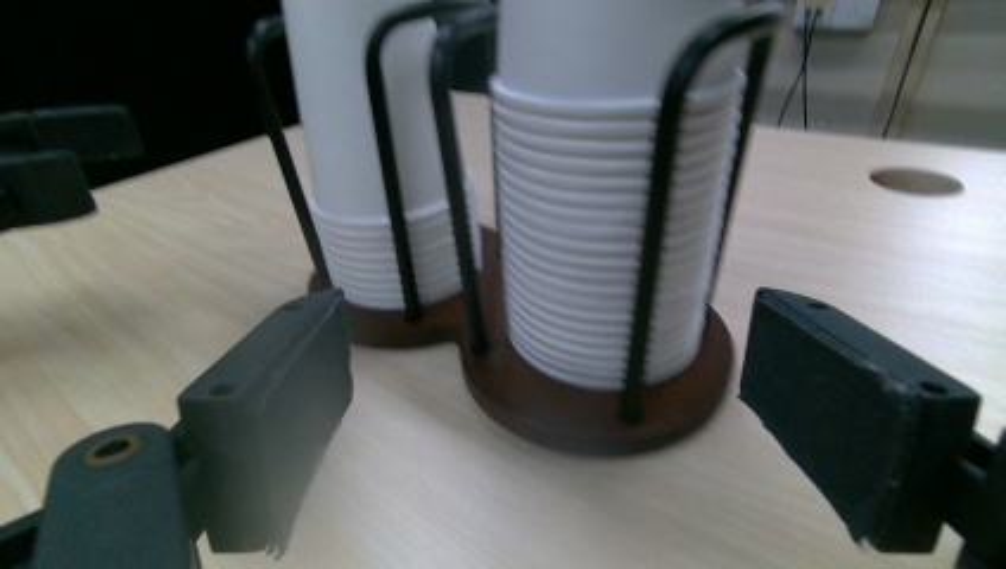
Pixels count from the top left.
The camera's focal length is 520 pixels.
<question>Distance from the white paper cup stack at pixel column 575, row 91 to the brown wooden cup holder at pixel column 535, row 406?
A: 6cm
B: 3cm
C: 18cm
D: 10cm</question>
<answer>D</answer>
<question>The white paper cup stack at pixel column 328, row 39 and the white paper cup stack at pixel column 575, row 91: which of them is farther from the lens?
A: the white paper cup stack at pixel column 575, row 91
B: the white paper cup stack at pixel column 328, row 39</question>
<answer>B</answer>
